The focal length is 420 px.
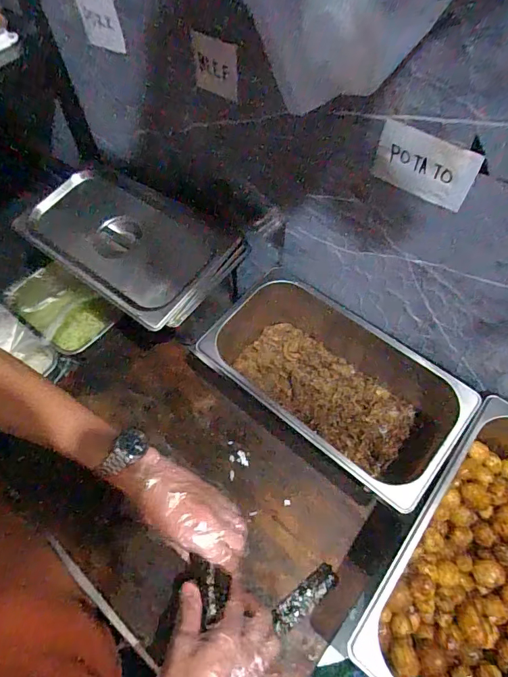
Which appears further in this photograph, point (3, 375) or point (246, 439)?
point (246, 439)

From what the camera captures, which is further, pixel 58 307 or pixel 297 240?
pixel 58 307

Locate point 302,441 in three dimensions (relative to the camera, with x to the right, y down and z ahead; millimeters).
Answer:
(69, 144, 586)

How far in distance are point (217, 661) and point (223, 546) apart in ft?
0.33

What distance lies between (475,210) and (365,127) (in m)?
0.12

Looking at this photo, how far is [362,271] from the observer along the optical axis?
0.51 metres

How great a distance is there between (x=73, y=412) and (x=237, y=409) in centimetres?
23.9

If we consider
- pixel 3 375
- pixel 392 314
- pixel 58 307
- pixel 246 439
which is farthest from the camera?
pixel 58 307

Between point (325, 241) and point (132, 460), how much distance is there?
0.34 metres

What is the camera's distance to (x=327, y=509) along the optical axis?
1.778 feet

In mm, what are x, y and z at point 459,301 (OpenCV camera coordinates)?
(215, -39, 438)

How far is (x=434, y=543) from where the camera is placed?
48.1 centimetres

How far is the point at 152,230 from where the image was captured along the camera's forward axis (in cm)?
63.5

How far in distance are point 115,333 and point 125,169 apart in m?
0.26

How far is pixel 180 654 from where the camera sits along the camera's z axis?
39.1cm

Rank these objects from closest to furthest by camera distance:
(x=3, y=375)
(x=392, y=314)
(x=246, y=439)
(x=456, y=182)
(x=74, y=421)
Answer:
(x=456, y=182)
(x=3, y=375)
(x=74, y=421)
(x=392, y=314)
(x=246, y=439)

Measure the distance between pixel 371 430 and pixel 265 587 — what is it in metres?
0.24

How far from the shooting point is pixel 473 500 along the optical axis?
49.8 cm

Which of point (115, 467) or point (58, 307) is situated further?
point (58, 307)

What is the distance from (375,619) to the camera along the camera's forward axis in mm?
392

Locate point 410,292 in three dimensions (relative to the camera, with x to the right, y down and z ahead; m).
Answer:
(0.178, -0.053, 0.477)

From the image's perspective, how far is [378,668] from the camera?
1.228 ft

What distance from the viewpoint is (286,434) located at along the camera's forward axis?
593 millimetres
